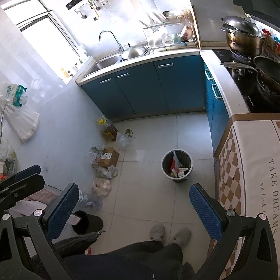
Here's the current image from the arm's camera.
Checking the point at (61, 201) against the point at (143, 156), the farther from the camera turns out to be the point at (143, 156).
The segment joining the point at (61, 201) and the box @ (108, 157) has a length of 133 cm.
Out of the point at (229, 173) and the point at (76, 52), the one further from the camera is the point at (76, 52).
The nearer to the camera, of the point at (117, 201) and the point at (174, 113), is the point at (117, 201).
